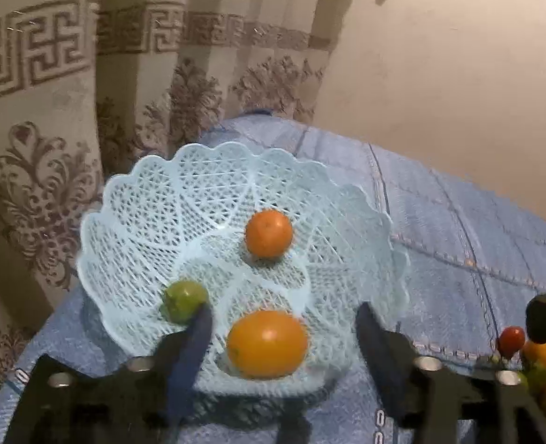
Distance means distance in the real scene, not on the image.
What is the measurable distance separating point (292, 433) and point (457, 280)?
23.5cm

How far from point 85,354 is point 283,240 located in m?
0.166

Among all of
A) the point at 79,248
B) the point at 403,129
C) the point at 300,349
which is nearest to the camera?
the point at 300,349

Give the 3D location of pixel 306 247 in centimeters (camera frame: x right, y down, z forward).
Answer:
(2.9, 2.2, 24.8)

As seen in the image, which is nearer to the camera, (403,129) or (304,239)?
(304,239)

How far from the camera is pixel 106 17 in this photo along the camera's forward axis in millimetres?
194

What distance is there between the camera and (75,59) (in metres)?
0.122

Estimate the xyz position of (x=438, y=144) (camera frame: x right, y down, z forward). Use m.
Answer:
(0.677, -0.328, 1.018)

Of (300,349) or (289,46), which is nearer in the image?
(300,349)

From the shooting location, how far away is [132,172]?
207 mm

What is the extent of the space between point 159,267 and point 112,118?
0.172m

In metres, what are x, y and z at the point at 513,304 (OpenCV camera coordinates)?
(0.286, 0.095, 0.243)

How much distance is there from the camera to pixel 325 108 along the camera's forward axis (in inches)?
43.22

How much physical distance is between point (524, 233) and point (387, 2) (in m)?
0.947

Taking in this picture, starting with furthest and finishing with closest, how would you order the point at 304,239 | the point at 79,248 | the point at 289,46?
the point at 289,46
the point at 304,239
the point at 79,248

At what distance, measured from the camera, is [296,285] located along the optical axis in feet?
0.717

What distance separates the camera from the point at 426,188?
415 millimetres

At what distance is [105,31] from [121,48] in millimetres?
36

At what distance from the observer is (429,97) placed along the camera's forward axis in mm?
938

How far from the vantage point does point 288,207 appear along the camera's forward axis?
0.877 feet

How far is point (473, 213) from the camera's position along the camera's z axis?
392mm

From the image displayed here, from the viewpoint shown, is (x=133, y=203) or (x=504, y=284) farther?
(x=504, y=284)

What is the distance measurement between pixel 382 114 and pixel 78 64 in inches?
43.94
